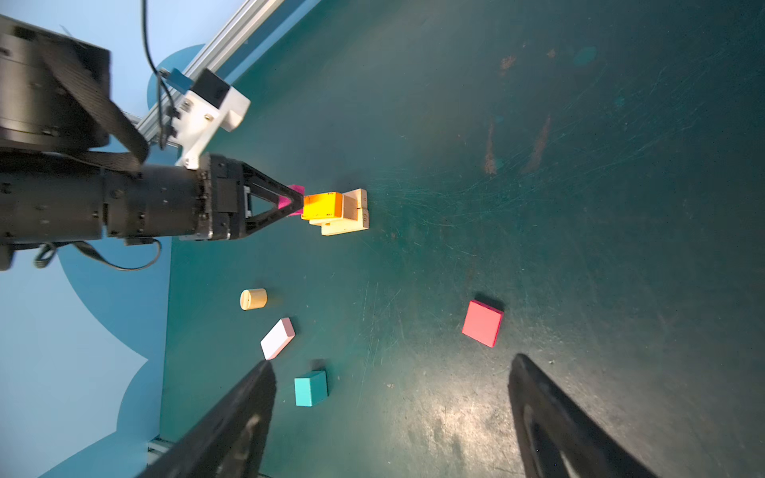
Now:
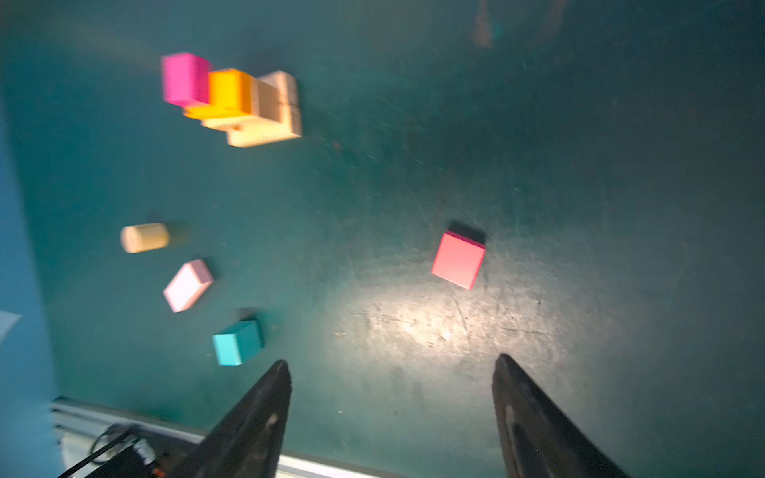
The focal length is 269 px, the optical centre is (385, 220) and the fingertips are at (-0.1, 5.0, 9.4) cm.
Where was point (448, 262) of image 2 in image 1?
[474, 324]
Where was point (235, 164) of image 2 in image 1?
[323, 248]
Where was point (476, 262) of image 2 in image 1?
[496, 325]
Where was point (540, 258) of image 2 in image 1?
[548, 324]
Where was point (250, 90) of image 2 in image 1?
[341, 203]
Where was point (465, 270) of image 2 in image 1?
[488, 331]
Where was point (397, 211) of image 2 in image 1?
[436, 284]
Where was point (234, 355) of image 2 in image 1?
[308, 397]
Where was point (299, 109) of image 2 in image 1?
[368, 211]
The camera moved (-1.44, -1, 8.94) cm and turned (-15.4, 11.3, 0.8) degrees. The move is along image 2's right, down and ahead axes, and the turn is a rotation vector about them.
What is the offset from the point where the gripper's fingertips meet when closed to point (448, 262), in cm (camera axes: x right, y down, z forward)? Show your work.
In image 1: (474, 324)
Lens distortion: small
Corrected for the turn = (474, 324) rotated by (15.4, -11.3, -0.8) degrees = (415, 244)
Shift in x = 415 - 448 = -33 px
Pixels from centre = 415 - 385 = 30 px
Depth = (focal length · move right - pixels from centre · move ahead) / shift = (269 · (-1.44) - 30 · 8.94) / (-33) = (-387.36 - 268.2) / (-33) = -655.56 / (-33) = 19.9 cm
Right of the camera ≈ 4.6 cm
Down from the camera ≈ 2.9 cm
Offset = (right, down, depth) - fingertips = (4.6, 2.9, 19.9) - (-0.1, 5.0, 9.4) = (4.7, -2.1, 10.5) cm
Between the fingers? no
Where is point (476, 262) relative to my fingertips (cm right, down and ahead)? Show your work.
In image 1: (496, 325)
Lens distortion: small
Corrected for the turn = (496, 325) rotated by (15.4, -11.3, -0.8) degrees = (434, 243)
Shift in x = 434 - 476 = -42 px
Pixels from centre = 434 - 385 = 49 px
Depth = (focal length · move right - pixels from centre · move ahead) / shift = (269 · (-1.44) - 49 · 8.94) / (-42) = (-387.36 - 438.06) / (-42) = -825.42 / (-42) = 19.7 cm
Right of the camera ≈ 6.6 cm
Down from the camera ≈ 2.9 cm
Offset = (right, down, depth) - fingertips = (6.6, 2.9, 19.7) - (-0.1, 5.0, 9.4) = (6.7, -2.1, 10.3) cm
Between the fingers? no
